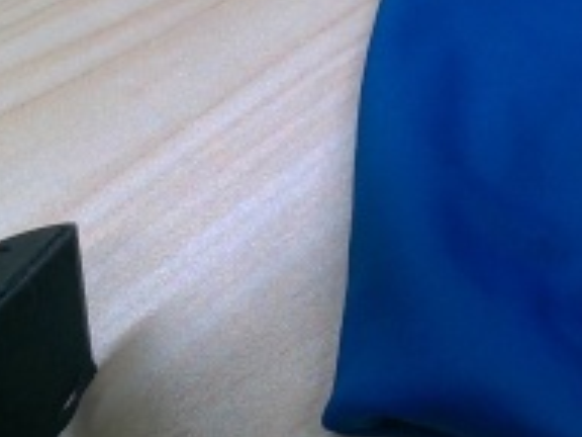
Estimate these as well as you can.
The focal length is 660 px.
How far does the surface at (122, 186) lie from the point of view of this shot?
12.1 centimeters
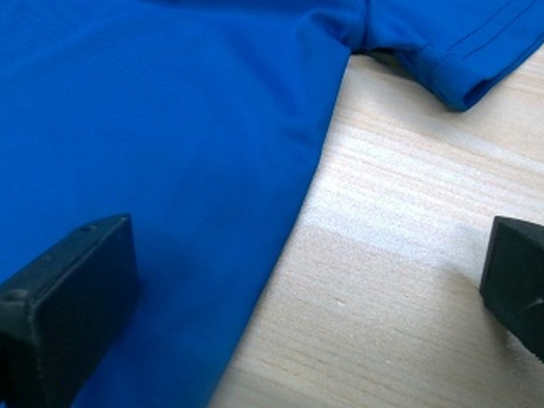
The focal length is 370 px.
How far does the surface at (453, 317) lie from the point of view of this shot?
9.6 centimeters
